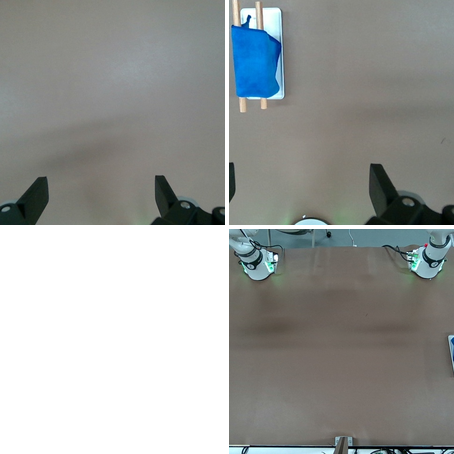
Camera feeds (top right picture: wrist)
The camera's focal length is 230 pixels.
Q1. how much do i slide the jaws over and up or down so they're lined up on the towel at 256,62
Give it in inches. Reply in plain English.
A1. 4.8 inches to the left and 3.7 inches up.

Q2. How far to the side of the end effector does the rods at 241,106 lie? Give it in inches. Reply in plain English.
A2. That's 6.2 inches to the left.

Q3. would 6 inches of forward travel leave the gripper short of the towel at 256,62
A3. Yes.

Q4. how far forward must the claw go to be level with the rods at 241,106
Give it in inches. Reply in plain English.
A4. 13.8 inches forward.

